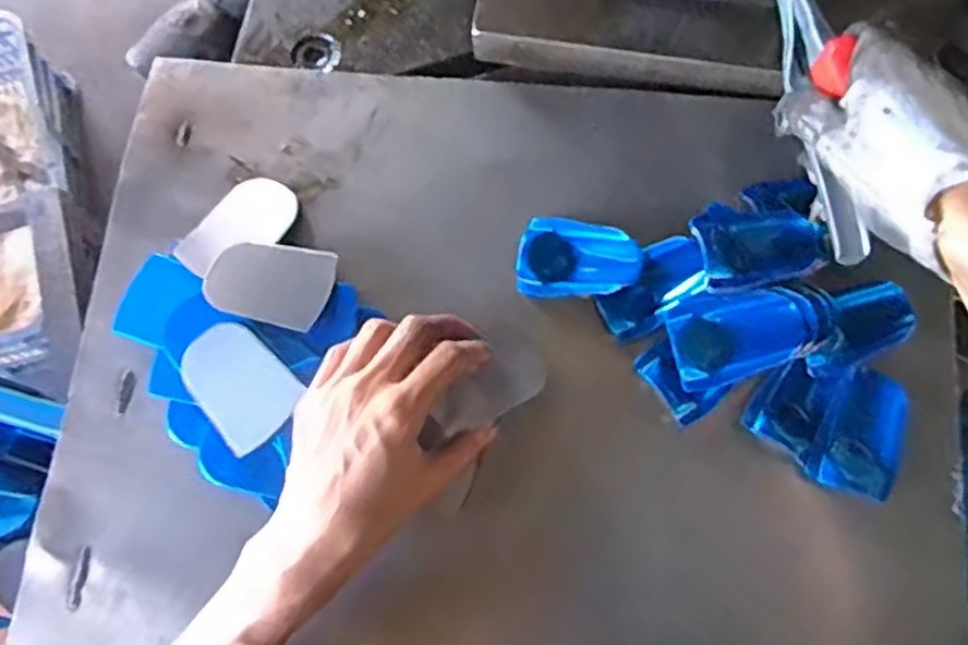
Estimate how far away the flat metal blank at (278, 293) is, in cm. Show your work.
Opposite edges: (206, 272), (330, 297)
Actual span ~ 6.7 cm
Span in the image = sqrt((330 - 206)**2 + (297 - 272)**2) = 126 px
Focal length ~ 780 px
Depth = focal length * actual span / span in the image = 780 * 6.7 / 126 = 41.5 cm
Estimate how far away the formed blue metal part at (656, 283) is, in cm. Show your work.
Opposite edges: (606, 329), (700, 246)
Actual span ~ 6.6 cm
Span in the image = sqrt((700 - 606)**2 + (329 - 246)**2) = 125 px
Depth = focal length * actual span / span in the image = 780 * 6.6 / 125 = 41.2 cm
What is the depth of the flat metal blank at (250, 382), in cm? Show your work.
Opposite edges: (202, 333), (276, 433)
Actual span ~ 6.4 cm
Span in the image = sqrt((276 - 202)**2 + (433 - 333)**2) = 124 px
Depth = focal length * actual span / span in the image = 780 * 6.4 / 124 = 40.3 cm
